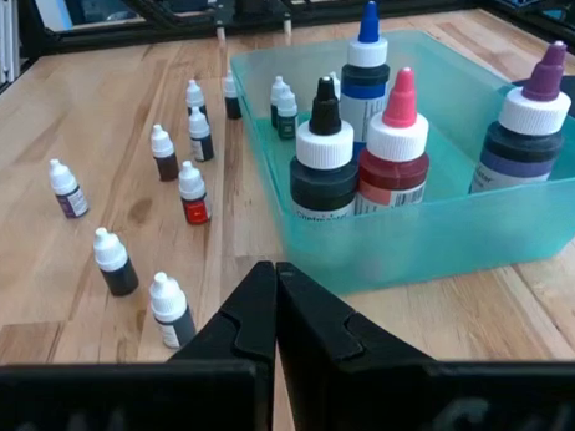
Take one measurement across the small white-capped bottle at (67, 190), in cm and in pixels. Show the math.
True span ≈ 4.7 cm
Endpoints: (53, 160), (79, 216)
Span in the image = sqrt((79 - 53)^2 + (216 - 160)^2) = 62 px
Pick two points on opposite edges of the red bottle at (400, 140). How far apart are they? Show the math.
True span ≈ 2.6 cm
Endpoints: (368, 139), (424, 142)
Span in the image = sqrt((424 - 368)^2 + (142 - 139)^2) = 56 px
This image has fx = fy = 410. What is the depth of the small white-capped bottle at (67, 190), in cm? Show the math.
Distance from the camera = focal length * true span / span in the image = 410 * 4.7 / 62 = 31.1 cm
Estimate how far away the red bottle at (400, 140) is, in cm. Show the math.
Distance from the camera = focal length * true span / span in the image = 410 * 2.6 / 56 = 19.0 cm
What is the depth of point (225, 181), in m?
0.34
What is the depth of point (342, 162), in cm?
19.7
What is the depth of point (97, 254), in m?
0.23
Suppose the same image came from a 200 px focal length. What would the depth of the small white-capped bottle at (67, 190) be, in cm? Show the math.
Distance from the camera = focal length * true span / span in the image = 200 * 4.7 / 62 = 15.2 cm
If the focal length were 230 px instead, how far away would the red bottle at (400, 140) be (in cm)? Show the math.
Distance from the camera = focal length * true span / span in the image = 230 * 2.6 / 56 = 10.7 cm
